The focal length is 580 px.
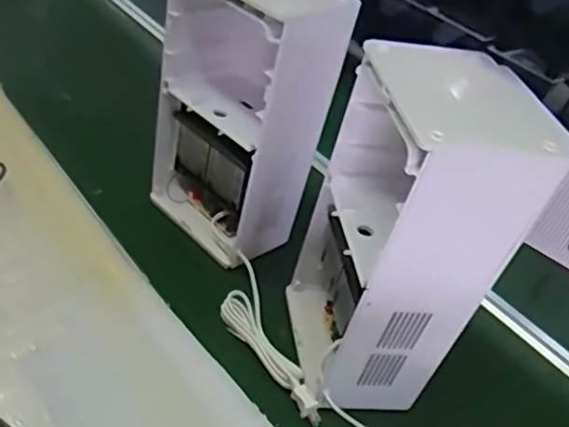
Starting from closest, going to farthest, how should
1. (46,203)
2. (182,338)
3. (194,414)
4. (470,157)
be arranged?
(470,157), (194,414), (182,338), (46,203)

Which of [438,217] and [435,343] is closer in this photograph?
[438,217]

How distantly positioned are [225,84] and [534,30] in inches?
33.47

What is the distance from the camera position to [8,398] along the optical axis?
0.571 m

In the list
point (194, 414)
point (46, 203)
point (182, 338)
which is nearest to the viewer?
point (194, 414)

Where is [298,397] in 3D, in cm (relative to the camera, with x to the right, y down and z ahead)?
(1.6, 21.5, 65.7)

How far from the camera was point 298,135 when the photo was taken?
76.6cm

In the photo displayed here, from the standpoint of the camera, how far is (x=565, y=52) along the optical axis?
1.450m

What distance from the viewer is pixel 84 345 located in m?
0.655

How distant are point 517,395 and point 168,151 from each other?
59.7 cm

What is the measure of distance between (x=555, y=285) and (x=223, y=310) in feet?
2.045

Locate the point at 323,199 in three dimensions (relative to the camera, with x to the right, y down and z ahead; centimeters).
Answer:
(4.5, -1.4, 74.0)

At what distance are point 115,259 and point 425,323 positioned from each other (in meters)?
0.421

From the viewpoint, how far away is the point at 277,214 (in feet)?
2.815

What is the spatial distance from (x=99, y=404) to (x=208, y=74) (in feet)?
1.634

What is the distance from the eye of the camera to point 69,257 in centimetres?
77.2

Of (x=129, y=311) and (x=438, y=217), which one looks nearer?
(x=438, y=217)

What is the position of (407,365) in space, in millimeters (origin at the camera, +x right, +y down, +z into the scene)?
(135, 170, 647)

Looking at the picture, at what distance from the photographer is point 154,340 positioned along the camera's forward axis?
2.210 feet

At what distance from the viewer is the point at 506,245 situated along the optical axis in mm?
545

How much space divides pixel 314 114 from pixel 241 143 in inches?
3.96

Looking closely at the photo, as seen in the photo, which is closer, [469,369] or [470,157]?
[470,157]

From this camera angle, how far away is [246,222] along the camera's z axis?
810 mm
